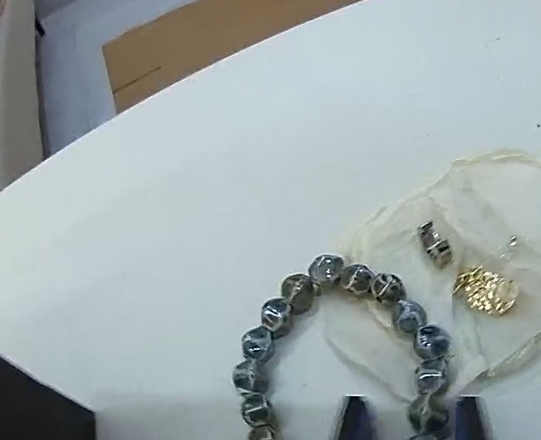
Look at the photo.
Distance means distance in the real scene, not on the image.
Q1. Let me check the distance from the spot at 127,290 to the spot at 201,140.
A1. ~6.7 cm

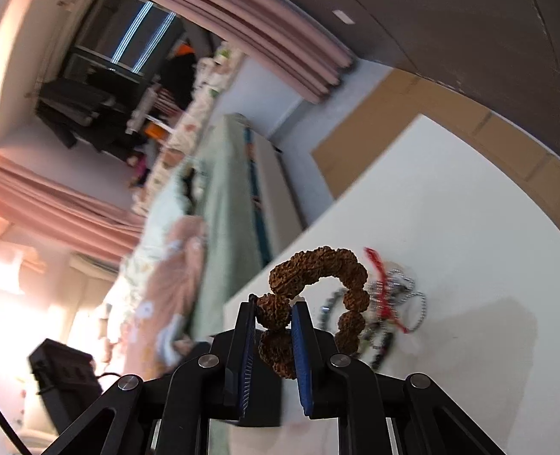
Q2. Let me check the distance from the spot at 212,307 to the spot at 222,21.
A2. ~144.9 cm

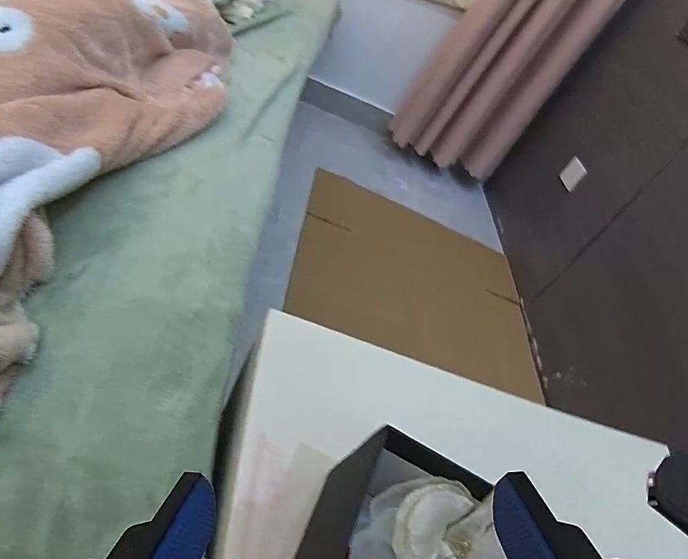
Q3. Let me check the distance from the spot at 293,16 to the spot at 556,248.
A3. ~94.5 cm

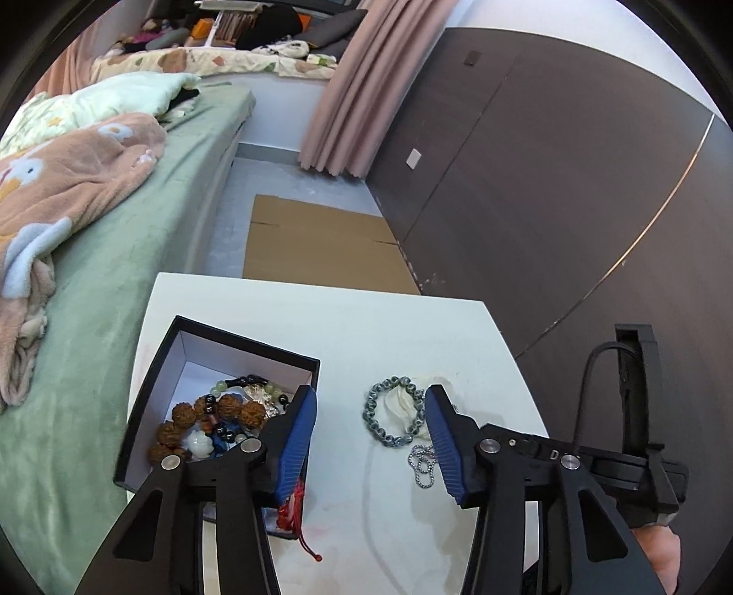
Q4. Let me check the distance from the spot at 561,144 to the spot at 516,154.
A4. ~17.2 cm

